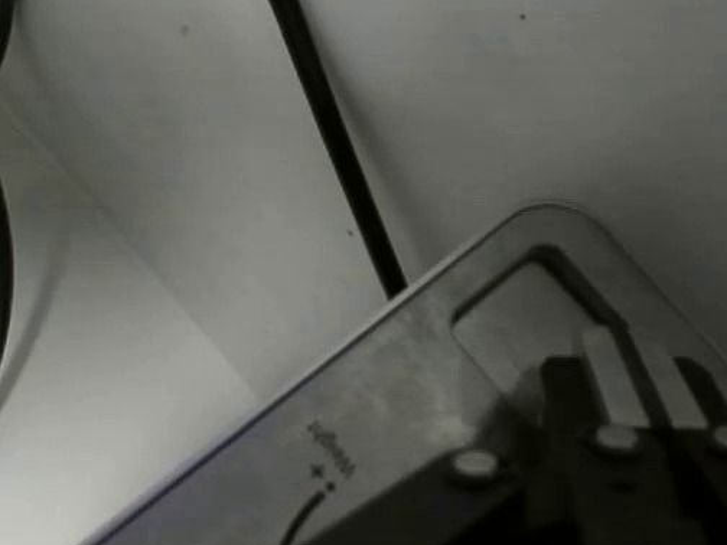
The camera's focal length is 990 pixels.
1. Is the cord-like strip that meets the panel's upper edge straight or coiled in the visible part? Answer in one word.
Straight
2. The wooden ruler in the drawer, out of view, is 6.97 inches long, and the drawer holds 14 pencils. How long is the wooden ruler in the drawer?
The wooden ruler is 6.97 inches long.
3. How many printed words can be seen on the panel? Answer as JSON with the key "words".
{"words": 1}
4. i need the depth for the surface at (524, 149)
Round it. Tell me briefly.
The surface at (524, 149) sits about 0.21 metres away.
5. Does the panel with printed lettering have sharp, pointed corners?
No, the panel's visible corner is rounded.
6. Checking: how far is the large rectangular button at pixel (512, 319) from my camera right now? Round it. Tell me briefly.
Roughly 0.17 metres.
